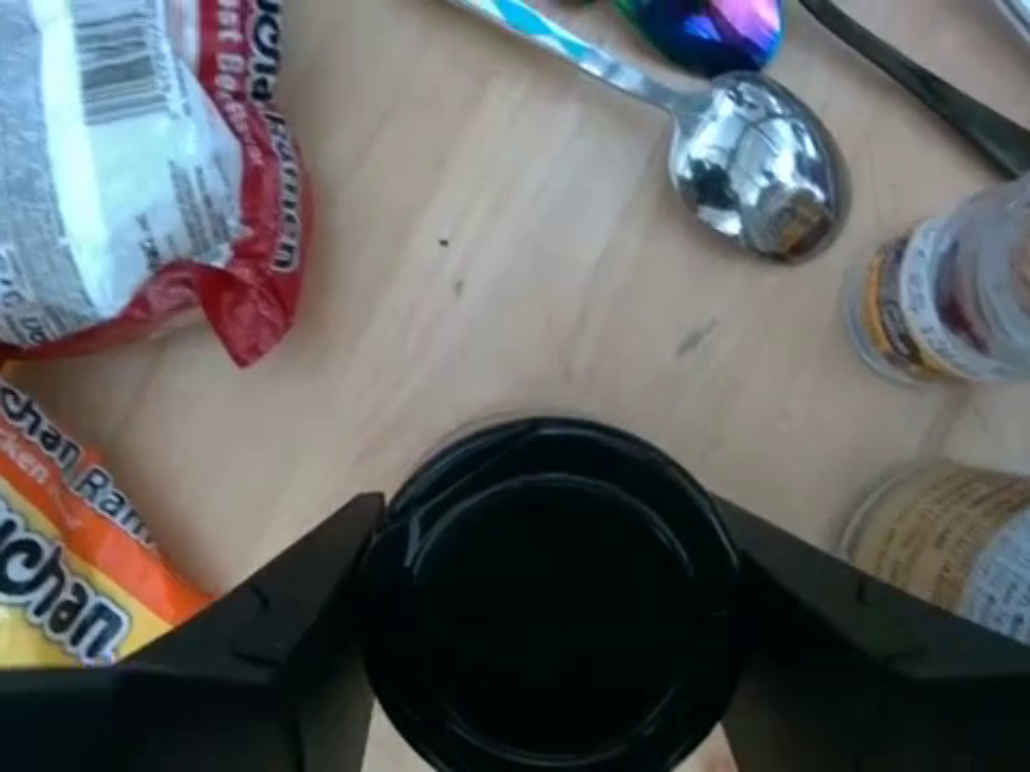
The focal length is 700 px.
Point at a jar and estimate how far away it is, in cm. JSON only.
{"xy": [996, 297], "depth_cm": 12.0}
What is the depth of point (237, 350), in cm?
16.1
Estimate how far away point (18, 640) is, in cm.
15.0
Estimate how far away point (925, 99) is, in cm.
16.7
